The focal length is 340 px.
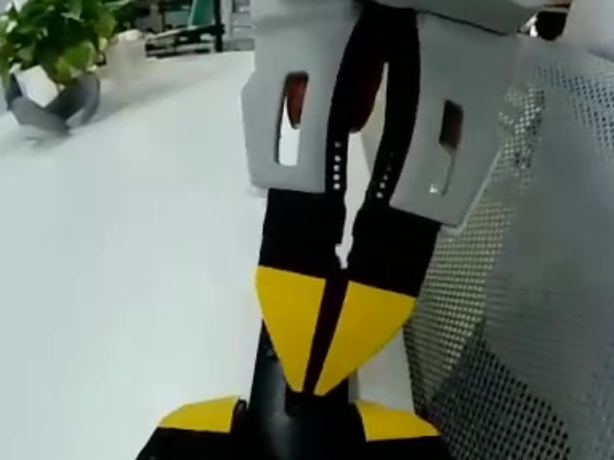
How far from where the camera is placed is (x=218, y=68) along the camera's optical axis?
0.891 m

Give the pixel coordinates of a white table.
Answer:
(10, 300)

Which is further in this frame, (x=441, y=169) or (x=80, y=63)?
(x=80, y=63)

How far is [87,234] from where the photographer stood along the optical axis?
221mm

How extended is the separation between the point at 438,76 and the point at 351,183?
0.201 m

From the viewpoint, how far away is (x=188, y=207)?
0.253 metres

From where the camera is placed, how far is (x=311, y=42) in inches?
3.39

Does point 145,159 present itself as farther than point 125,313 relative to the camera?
Yes

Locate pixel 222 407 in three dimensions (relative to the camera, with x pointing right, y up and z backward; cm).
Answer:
(-2.7, -5.7, -9.5)

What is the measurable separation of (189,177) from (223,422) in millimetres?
250

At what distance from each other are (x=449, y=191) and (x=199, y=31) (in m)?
1.649

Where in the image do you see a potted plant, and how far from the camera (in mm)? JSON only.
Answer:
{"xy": [58, 31], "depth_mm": 380}

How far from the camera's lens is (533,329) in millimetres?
125

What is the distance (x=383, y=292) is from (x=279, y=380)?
0.056 m

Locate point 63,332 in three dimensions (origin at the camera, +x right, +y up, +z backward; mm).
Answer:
(-136, -57, -147)

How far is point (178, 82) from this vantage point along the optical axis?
71.9 centimetres

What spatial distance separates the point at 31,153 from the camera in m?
0.384

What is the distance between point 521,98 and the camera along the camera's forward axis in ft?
0.541
